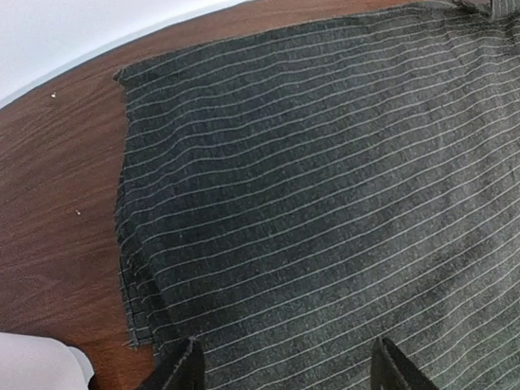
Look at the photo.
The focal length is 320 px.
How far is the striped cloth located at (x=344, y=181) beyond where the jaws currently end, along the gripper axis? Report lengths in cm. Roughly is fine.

15 centimeters

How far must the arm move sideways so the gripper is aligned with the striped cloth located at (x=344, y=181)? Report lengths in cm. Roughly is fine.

4 centimeters right

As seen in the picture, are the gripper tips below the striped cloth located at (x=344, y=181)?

yes

